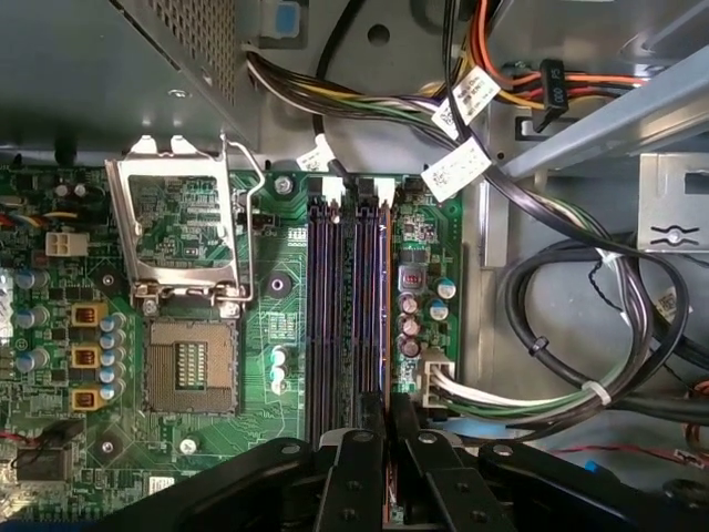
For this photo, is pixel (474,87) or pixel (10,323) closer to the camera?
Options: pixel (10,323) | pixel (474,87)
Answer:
pixel (474,87)
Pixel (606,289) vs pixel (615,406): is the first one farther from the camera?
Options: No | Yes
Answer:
Yes
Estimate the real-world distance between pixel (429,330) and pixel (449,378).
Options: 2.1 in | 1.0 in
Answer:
1.0 in
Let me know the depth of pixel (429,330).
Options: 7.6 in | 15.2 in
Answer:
7.6 in
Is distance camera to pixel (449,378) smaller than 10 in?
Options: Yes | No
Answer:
Yes
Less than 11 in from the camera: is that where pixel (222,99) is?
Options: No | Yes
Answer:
Yes
